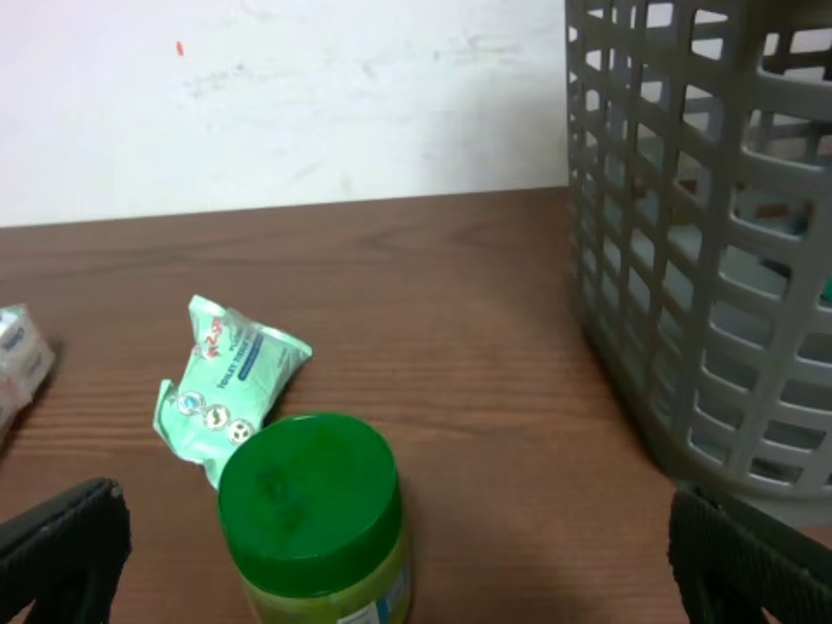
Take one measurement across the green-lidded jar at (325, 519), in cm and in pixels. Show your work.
Physical size ≈ 6.4 cm
Opposite edges: (221, 519), (403, 519)
Size in pixels = 403 - 221 = 182 px
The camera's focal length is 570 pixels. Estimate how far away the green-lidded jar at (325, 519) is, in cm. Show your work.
Depth = focal length · physical size / size in pixels = 570 · 6.4 / 182 = 20.0 cm
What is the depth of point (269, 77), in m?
0.548
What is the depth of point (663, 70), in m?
0.203
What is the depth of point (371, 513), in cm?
19.3
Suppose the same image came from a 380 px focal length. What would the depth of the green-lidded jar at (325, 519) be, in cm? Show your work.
Depth = focal length · physical size / size in pixels = 380 · 6.4 / 182 = 13.4 cm
